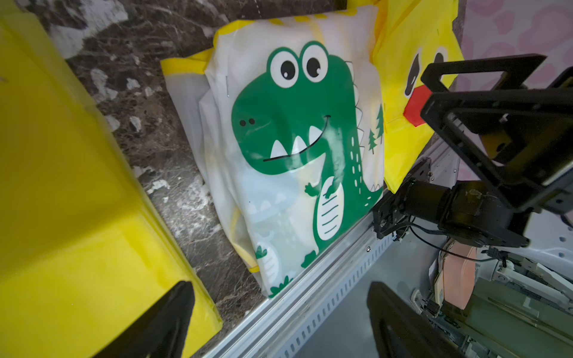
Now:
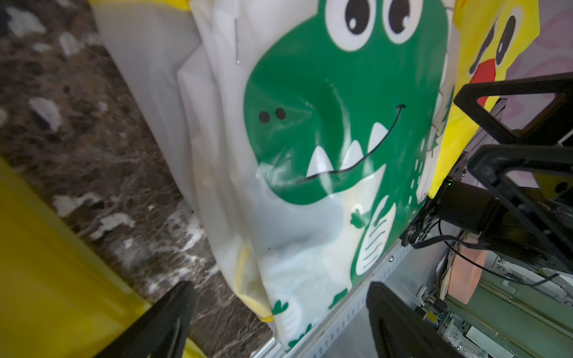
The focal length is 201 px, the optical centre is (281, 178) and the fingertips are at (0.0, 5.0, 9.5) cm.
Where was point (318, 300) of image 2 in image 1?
[291, 255]
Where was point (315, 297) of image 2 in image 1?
[288, 252]
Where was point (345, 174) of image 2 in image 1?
[296, 158]
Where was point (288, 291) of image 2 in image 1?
[266, 240]
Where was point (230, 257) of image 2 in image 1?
[226, 213]
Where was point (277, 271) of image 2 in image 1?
[256, 221]
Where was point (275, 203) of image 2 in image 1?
[251, 171]
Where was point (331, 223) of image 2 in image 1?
[290, 190]
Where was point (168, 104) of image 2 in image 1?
[191, 119]
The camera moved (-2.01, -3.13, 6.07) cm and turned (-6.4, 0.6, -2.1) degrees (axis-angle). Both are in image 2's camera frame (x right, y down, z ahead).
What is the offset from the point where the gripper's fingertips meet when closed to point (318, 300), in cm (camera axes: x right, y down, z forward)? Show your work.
In image 1: (291, 255)
Lens distortion: small
With the camera's turn undone = (291, 255) rotated by (6.4, -0.6, 2.1) degrees = (286, 230)
Shift in y = 230 - 300 = -70 px
Pixels from centre = 230 - 178 = 52 px
Depth = (focal length * move down - pixels from centre * move ahead) / shift = (201 * (-3.13) - 52 * 6.07) / (-70) = (-629.13 - 315.64) / (-70) = -944.77 / (-70) = 13.5 cm
Right of the camera: about 2.5 cm
Down from the camera: about 7.7 cm
Offset = (right, down, depth) - fingertips = (2.5, 7.7, 13.5) - (0.0, 5.0, 9.5) = (2.5, 2.7, 4.0) cm
Between the fingers? no
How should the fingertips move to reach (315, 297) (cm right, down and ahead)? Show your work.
In image 1: (288, 252)
Lens distortion: small
With the camera's turn undone = (288, 252) rotated by (6.4, -0.6, 2.1) degrees = (283, 228)
Shift in y = 228 - 297 = -69 px
Pixels from centre = 228 - 178 = 50 px
Depth = (focal length * move down - pixels from centre * move ahead) / shift = (201 * (-3.13) - 50 * 6.07) / (-69) = (-629.13 - 303.5) / (-69) = -932.63 / (-69) = 13.5 cm
Right of the camera: about 2.3 cm
Down from the camera: about 7.6 cm
Offset = (right, down, depth) - fingertips = (2.3, 7.6, 13.5) - (0.0, 5.0, 9.5) = (2.3, 2.6, 4.0) cm
Between the fingers? no
